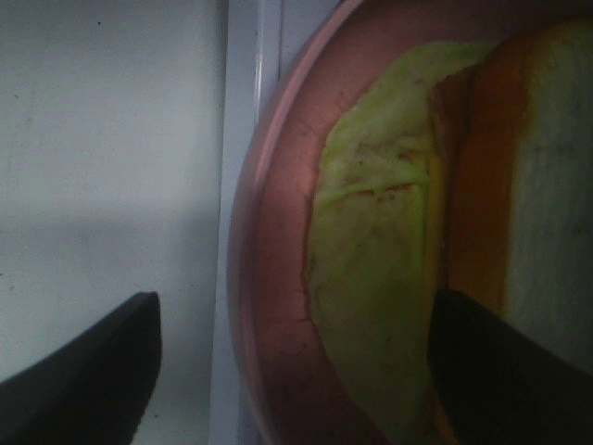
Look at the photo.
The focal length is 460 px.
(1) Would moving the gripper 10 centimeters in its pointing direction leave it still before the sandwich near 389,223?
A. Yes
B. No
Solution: B
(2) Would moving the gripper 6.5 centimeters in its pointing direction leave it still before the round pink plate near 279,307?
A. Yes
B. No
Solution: B
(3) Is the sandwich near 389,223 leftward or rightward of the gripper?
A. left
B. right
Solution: B
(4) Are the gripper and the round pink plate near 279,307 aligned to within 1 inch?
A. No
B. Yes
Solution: B
